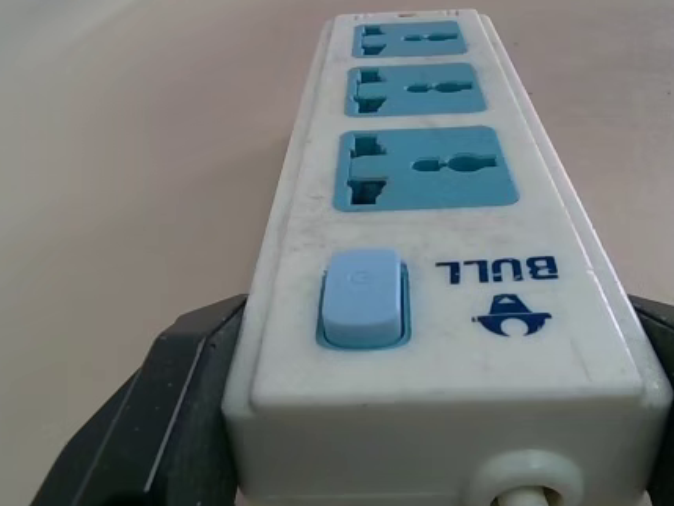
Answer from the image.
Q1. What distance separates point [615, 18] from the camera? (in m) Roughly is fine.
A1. Estimated at 0.30 m.

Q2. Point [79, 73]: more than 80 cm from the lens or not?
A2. No

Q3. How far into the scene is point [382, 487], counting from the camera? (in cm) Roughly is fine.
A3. Estimated at 8 cm.

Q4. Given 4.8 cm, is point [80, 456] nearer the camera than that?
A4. No

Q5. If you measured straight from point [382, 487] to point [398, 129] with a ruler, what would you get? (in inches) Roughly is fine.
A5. It's about 3 in.

